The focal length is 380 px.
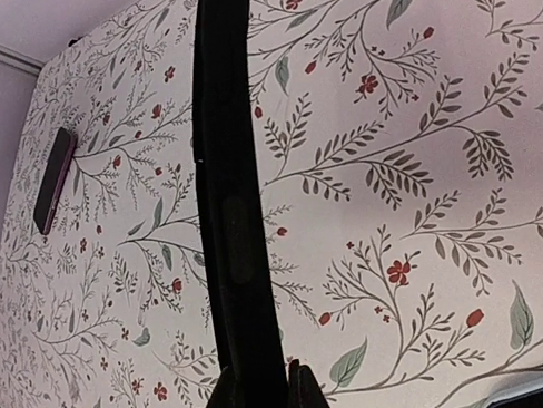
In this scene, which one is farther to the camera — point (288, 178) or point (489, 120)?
point (288, 178)

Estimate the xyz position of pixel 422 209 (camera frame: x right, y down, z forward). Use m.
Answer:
(0.079, 0.003, 0.190)

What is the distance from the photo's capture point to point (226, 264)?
0.082 metres

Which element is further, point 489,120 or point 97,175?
point 97,175

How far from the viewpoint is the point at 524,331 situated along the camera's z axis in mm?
147

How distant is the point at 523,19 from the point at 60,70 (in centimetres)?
67.2

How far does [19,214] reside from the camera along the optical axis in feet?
1.838

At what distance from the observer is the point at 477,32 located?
18.2 cm

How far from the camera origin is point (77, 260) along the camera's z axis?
0.396m

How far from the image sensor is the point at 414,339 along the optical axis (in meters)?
0.179

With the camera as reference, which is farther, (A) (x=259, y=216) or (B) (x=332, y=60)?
(B) (x=332, y=60)

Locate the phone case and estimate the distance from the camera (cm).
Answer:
(227, 177), 8.3 cm

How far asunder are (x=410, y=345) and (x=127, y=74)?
397mm

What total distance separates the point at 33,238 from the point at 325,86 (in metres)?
0.491

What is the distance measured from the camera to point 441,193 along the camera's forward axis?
0.607 feet

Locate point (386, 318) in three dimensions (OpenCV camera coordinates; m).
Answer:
(0.061, 0.061, 0.190)

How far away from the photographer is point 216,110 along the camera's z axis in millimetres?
84

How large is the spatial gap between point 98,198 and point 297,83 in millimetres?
260
